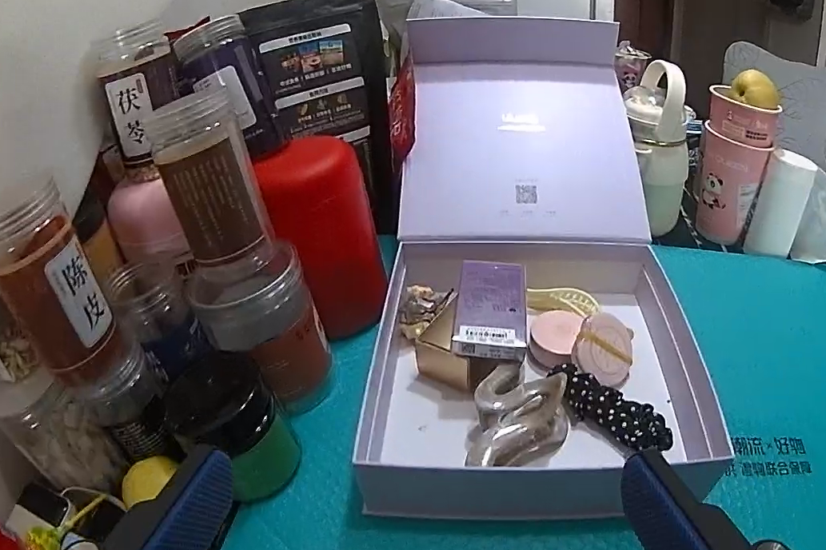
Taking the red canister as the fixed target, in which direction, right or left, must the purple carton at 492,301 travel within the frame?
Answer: left
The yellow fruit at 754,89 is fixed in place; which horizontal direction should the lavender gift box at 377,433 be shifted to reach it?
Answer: right
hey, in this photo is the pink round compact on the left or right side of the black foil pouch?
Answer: right
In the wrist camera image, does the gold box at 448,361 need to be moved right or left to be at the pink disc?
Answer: right
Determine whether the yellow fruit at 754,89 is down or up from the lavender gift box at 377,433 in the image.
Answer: up
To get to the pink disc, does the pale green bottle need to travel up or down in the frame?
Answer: down
